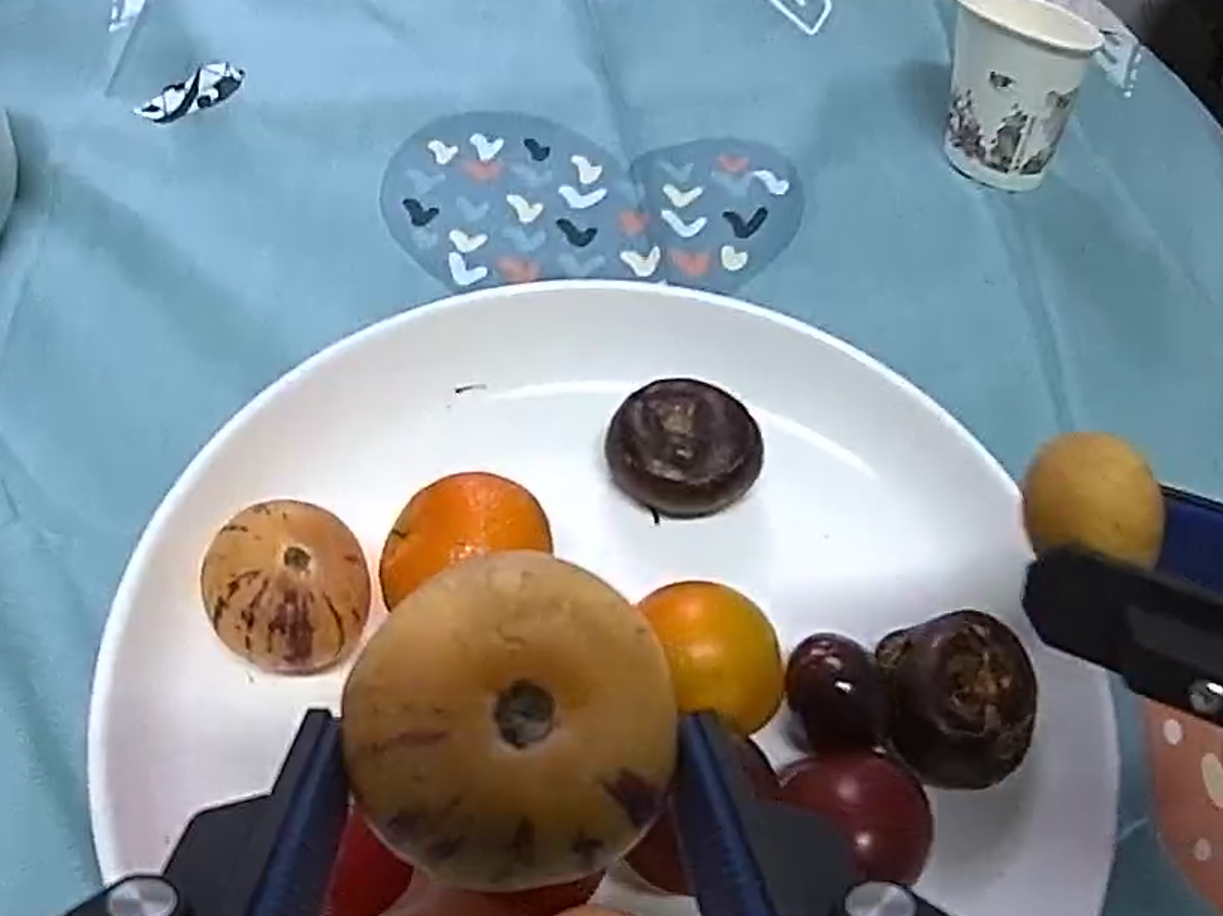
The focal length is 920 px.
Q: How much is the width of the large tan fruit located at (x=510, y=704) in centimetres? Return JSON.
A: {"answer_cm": 4.3}
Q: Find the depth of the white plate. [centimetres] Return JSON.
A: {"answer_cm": 25.5}
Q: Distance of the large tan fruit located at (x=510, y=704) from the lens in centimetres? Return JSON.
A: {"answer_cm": 11.1}
